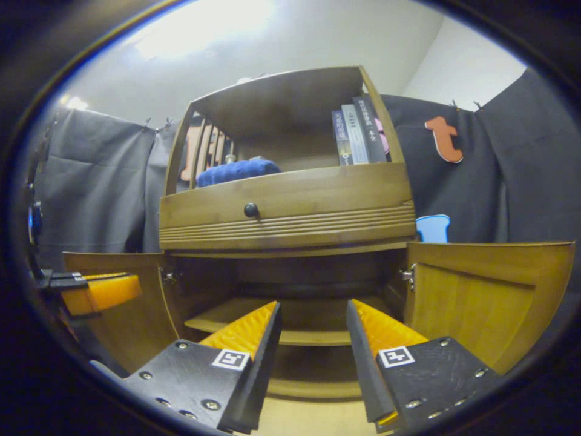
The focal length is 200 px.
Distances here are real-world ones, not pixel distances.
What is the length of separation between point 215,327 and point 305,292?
1.141ft

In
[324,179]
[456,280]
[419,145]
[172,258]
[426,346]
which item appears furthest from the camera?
[419,145]

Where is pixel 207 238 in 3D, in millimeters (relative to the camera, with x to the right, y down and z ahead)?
(-165, 44, 361)

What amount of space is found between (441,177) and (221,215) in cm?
85.1

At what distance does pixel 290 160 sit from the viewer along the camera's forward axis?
727 millimetres

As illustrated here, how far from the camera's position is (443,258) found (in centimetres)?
18.4

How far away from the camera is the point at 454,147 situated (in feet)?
2.054

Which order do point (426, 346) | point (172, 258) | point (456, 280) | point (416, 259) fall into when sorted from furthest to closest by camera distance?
point (172, 258) → point (416, 259) → point (456, 280) → point (426, 346)

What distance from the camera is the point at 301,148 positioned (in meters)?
0.724

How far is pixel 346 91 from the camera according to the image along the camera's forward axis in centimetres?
49.6

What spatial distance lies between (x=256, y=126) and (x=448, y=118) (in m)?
0.991

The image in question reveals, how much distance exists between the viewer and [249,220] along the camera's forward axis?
0.346 m

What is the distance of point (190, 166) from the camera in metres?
0.769

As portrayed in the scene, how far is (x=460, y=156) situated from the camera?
0.612 m

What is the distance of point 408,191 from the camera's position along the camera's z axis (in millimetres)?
289

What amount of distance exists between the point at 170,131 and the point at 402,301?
126.7cm

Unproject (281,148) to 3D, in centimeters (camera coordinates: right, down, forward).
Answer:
(-4.3, -31.9, 74.8)

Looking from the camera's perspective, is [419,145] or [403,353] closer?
[403,353]

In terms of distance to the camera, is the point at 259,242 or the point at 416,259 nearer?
the point at 416,259

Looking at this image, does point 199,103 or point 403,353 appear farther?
point 199,103

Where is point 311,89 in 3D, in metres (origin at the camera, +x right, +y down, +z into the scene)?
(0.054, -0.479, 0.507)

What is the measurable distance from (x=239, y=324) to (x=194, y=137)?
96.4 centimetres

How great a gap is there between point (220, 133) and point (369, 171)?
69.1cm
